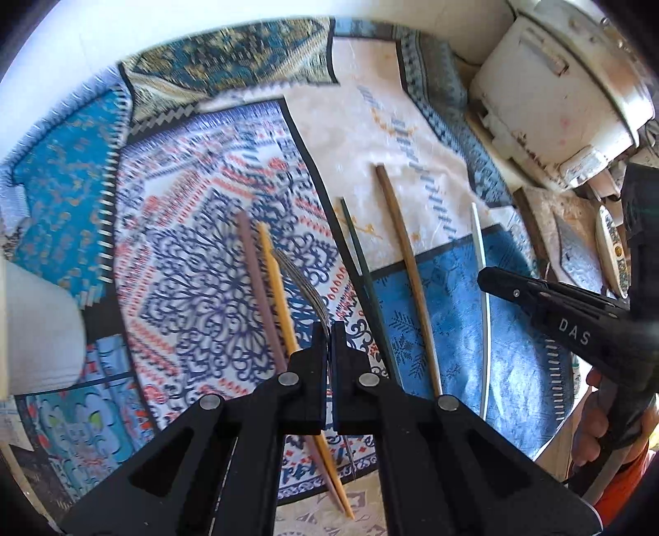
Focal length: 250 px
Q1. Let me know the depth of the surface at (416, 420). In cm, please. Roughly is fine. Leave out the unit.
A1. 6

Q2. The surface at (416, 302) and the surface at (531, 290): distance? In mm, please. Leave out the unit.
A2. 86

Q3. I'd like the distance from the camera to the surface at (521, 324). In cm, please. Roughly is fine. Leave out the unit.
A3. 20

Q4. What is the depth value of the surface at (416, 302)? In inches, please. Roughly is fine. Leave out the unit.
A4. 7

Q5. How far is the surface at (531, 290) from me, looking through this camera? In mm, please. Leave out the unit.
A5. 125

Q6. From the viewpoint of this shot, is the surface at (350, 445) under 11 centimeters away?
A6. No.

